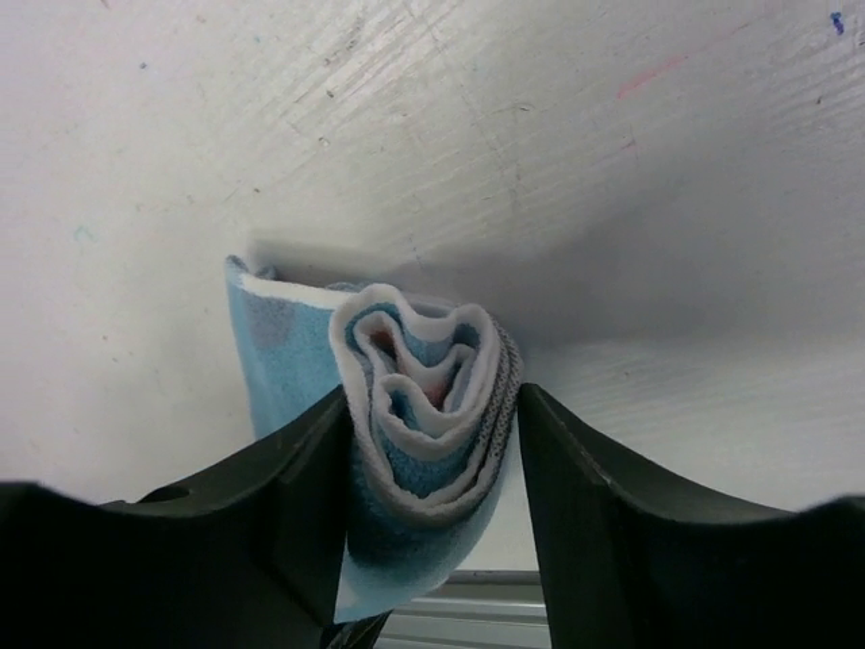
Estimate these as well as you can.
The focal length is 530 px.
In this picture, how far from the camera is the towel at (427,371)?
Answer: 5 in
